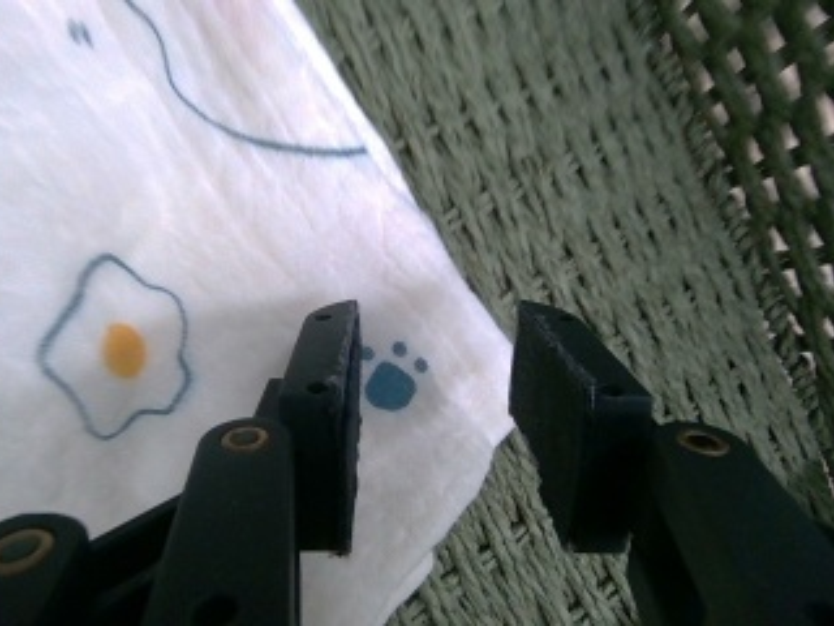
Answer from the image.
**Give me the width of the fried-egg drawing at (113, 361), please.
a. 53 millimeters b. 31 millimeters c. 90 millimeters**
b

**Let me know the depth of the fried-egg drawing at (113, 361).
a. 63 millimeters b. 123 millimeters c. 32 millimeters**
b

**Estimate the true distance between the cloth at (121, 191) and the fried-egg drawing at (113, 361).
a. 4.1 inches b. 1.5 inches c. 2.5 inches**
b

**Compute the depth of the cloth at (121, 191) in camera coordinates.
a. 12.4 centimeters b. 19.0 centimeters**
a

